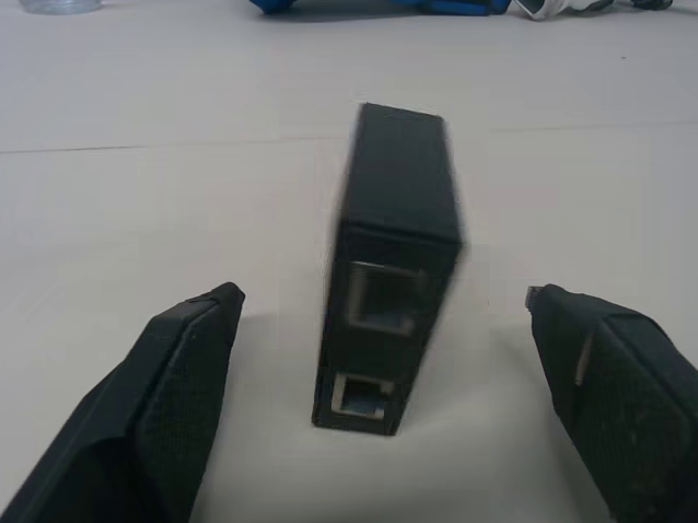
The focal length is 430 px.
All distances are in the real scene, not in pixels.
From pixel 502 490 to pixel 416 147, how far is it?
7.3 centimetres

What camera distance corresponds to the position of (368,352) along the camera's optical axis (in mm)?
80

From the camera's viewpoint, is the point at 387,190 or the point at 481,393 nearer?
the point at 387,190

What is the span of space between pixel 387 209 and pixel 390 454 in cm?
5.7

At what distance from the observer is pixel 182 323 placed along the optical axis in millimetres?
71

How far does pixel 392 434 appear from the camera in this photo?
0.316ft

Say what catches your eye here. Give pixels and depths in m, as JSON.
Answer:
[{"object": "small black box", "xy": [392, 263], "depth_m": 0.070}]

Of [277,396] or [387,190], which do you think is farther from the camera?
[277,396]

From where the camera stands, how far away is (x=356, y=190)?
0.073 m

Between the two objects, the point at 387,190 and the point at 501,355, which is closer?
the point at 387,190

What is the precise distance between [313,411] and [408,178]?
0.054 metres

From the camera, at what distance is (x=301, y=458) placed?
0.094 metres

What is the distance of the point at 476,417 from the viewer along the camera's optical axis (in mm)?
101

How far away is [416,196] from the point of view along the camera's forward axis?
0.241 feet

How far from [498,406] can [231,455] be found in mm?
62

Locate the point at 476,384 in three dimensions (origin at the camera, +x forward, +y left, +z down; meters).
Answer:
(0.106, -0.031, 0.030)

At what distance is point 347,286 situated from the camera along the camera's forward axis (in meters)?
0.073

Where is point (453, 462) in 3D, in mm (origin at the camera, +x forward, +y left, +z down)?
(94, -23, 44)
